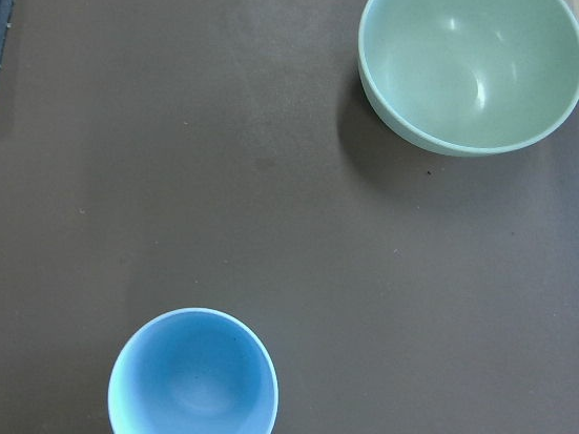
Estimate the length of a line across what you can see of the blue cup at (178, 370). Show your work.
Real size ≈ 7.4 cm
Endpoints: (112, 370), (274, 370)
Size in pixels = 274 − 112 = 162 px
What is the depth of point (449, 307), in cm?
30.9
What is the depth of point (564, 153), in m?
0.332
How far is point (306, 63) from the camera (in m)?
0.350
